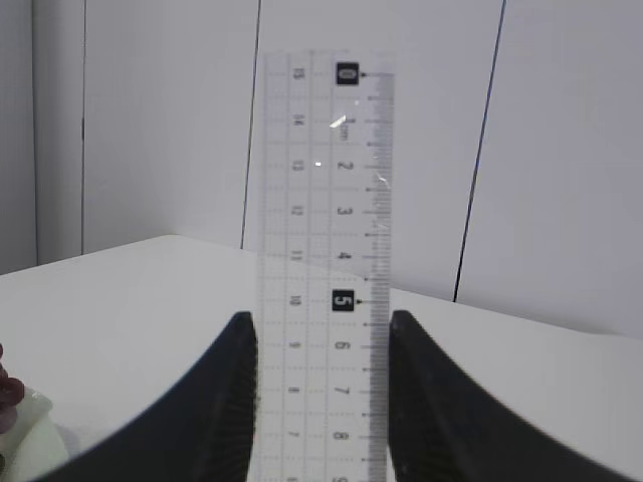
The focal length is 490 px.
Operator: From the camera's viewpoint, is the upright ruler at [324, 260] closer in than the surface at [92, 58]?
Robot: Yes.
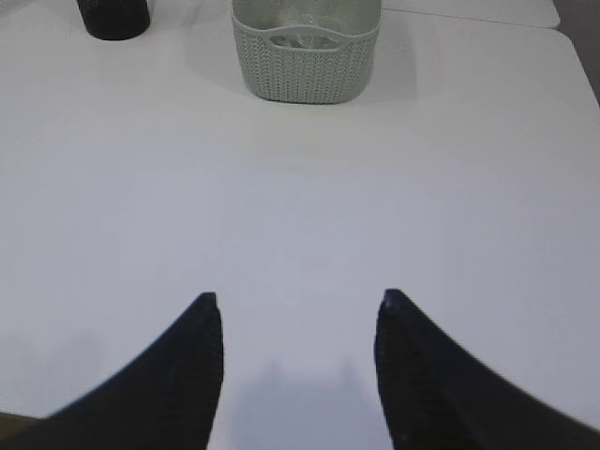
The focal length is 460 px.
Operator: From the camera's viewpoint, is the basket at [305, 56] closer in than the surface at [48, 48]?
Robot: Yes.
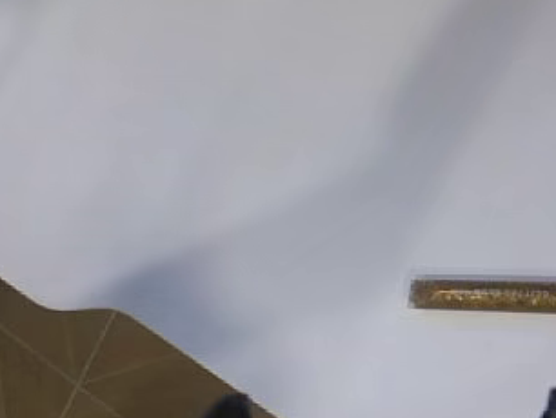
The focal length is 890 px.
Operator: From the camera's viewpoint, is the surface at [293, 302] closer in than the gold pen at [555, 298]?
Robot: No.
